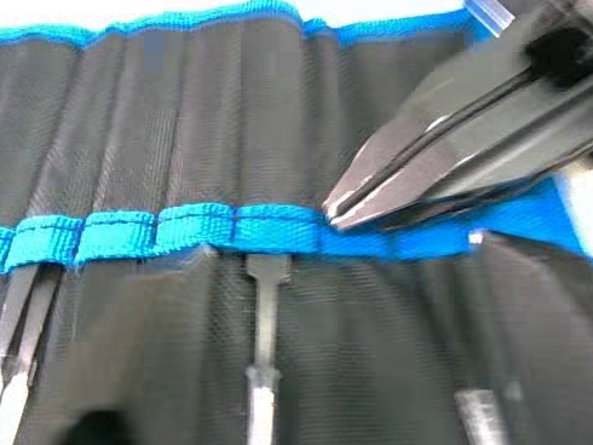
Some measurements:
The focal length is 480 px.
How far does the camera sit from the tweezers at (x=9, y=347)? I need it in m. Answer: Roughly 0.109 meters from the viewpoint.
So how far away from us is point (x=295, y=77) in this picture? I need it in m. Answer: I'd estimate 0.143 meters.
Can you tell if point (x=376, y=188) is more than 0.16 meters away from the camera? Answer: no
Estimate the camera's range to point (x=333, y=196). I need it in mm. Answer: It's about 121 millimeters away.
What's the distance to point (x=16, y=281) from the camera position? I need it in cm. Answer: Depth: 11.6 centimeters.
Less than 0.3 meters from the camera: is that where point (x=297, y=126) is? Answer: yes
